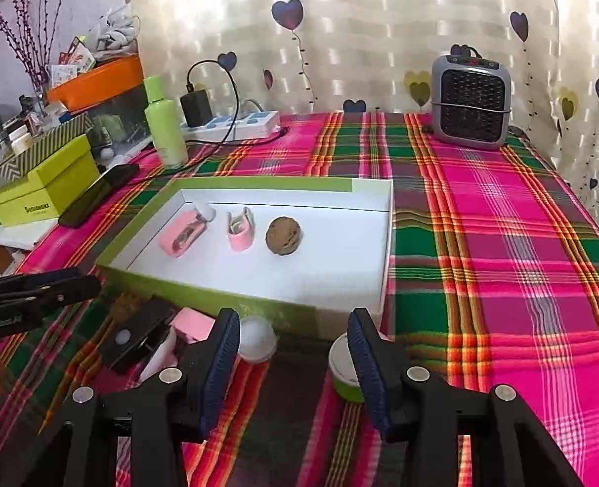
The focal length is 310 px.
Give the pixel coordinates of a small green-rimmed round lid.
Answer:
(344, 365)

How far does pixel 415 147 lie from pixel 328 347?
12.83 inches

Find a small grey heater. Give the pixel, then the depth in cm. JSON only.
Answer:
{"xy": [470, 102], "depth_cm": 33.3}

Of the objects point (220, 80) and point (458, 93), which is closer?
point (458, 93)

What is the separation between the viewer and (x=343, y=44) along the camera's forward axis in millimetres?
479

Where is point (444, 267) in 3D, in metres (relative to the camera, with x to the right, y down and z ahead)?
(0.114, 0.019, 0.221)

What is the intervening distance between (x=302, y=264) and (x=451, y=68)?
0.33m

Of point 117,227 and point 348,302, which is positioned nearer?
point 348,302

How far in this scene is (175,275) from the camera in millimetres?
255

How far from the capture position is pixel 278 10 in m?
0.44

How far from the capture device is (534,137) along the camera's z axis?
0.47 m

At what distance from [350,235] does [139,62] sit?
0.61 m

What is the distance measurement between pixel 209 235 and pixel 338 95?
1.363 feet

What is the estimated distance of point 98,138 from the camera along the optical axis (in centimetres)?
56.0

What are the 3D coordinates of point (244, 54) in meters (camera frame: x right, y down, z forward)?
(-0.114, -0.399, 0.545)

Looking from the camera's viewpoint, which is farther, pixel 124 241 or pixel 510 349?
pixel 124 241

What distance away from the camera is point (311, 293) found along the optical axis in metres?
0.22

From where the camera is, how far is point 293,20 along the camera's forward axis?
0.45 meters

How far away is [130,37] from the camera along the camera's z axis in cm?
46.3

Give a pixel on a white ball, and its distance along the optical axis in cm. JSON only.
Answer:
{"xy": [257, 340], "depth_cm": 17.8}
